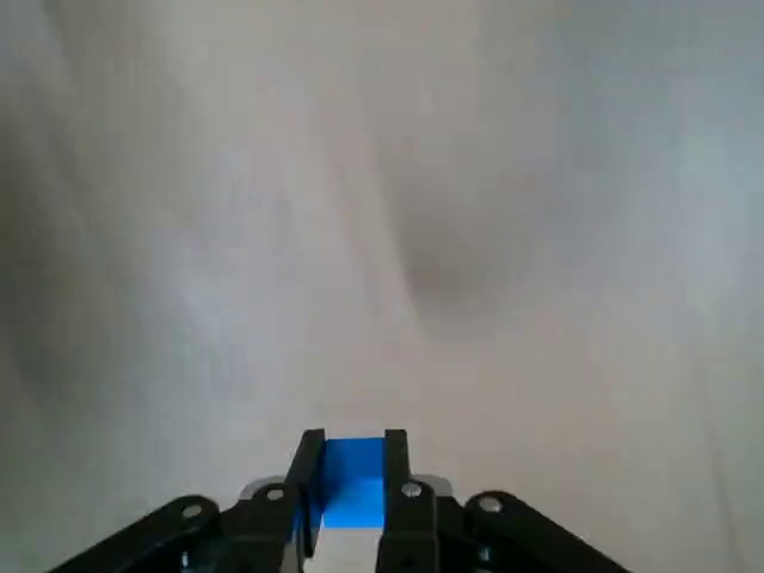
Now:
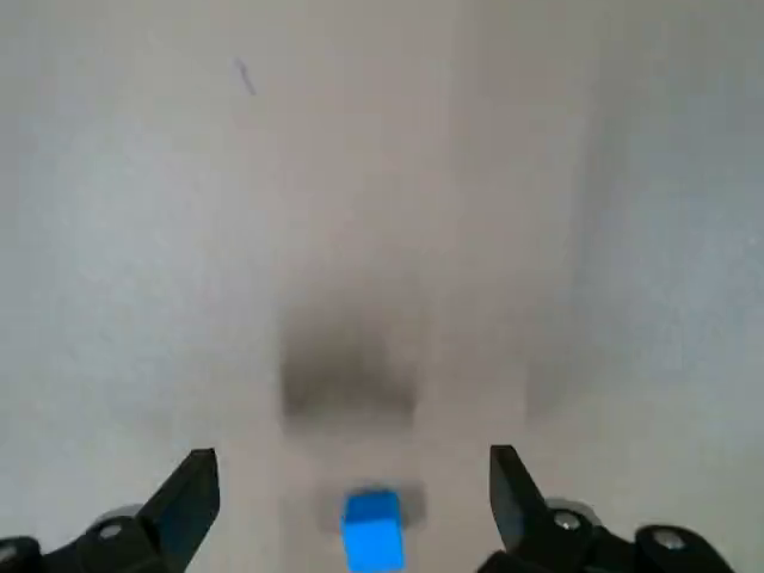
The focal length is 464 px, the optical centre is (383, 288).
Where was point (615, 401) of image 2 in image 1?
[603, 320]
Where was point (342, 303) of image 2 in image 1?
[391, 306]
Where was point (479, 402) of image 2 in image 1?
[506, 348]
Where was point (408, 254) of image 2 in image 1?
[428, 259]
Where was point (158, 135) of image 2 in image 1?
[235, 228]
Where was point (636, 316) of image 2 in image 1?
[601, 257]
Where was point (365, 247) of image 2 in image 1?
[397, 263]
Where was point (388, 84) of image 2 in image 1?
[383, 148]
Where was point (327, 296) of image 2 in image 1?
[380, 304]
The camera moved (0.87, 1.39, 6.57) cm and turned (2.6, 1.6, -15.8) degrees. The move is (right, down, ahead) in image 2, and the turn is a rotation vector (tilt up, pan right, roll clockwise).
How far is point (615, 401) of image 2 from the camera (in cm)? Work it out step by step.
Match in image 1: (603, 320)
Lens distortion: small
Corrected for the turn = (603, 320) rotated by (-2.6, -1.6, 15.8) degrees = (569, 397)
Disparity in x = 569 − 615 = -46 px
Pixels from centre = 569 − 383 = 186 px
Depth = (focal length × move right − pixels from centre × move ahead) ÷ disparity = (464 × 0.87 − 186 × 6.57) ÷ (-46) = (403.68 − 1222.02) ÷ (-46) = -818.34 ÷ (-46) = 17.8 cm
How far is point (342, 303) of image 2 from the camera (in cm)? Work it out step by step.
Match in image 1: (391, 306)
Lens distortion: small
Corrected for the turn = (391, 306) rotated by (-2.6, -1.6, 15.8) degrees = (370, 327)
Disparity in x = 370 − 342 = 28 px
Pixels from centre = 370 − 383 = -13 px
Depth = (focal length × move right − pixels from centre × move ahead) ÷ disparity = (464 × 0.87 − (-13) × 6.57) ÷ 28 = (403.68 − (-85.41)) ÷ 28 = 489.09 ÷ 28 = 17.5 cm
